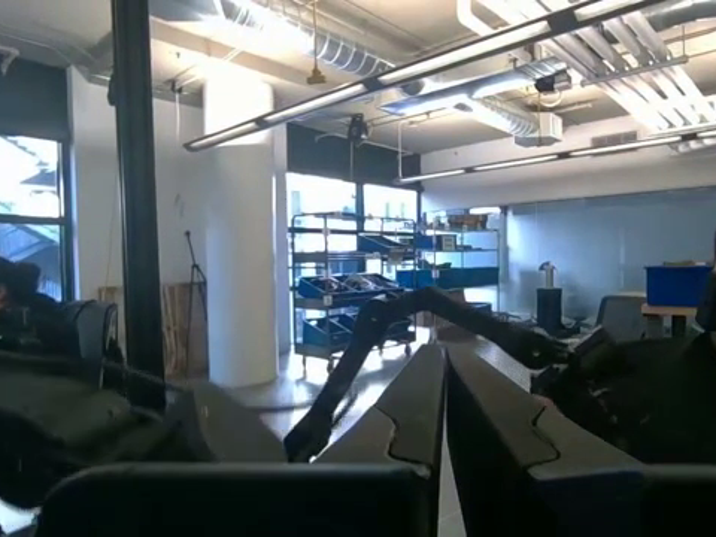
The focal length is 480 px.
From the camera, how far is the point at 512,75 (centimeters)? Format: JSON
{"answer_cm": 337}
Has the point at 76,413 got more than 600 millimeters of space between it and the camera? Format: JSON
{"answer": false}
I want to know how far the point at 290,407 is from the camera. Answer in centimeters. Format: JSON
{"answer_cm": 404}
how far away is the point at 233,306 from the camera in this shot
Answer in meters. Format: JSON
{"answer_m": 4.56}
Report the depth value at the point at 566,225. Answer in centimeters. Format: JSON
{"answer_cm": 504}
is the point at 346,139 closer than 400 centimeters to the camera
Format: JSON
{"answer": false}
